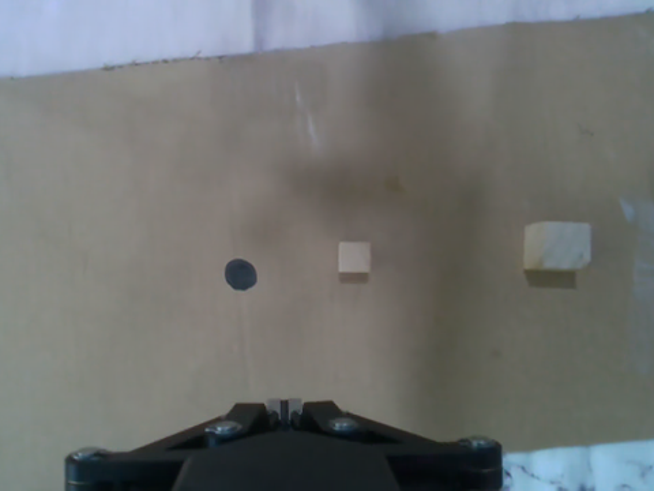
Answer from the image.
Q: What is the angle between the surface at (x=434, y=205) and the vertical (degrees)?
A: 90
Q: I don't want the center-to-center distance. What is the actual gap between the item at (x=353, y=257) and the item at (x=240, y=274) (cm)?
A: 5.6
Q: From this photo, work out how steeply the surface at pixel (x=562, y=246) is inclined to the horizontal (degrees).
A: 16
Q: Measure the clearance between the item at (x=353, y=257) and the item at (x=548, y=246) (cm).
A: 10.4
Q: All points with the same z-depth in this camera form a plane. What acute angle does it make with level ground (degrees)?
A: 5
